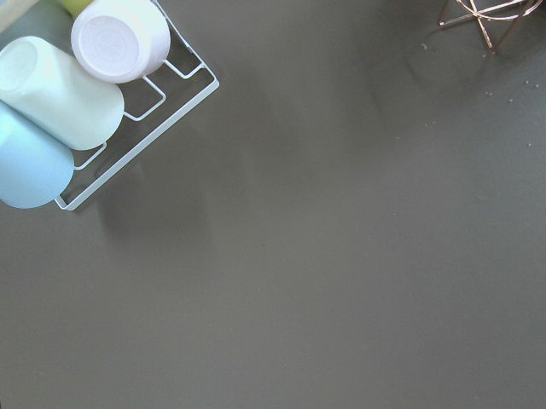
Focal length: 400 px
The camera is 0.415 m above the counter.
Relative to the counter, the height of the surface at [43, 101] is 0.147 m.
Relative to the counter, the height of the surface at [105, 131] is 0.092 m.
